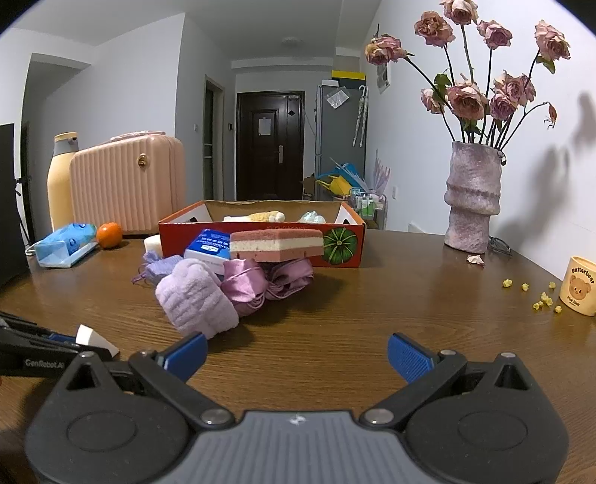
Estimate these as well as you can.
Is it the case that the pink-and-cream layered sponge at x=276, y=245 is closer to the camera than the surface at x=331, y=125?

yes

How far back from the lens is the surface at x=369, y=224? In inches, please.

84.8

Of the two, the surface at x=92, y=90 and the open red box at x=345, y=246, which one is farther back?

surface at x=92, y=90

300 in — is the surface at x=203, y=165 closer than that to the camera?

yes

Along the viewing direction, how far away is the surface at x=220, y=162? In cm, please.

398.9

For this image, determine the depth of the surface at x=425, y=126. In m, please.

1.284

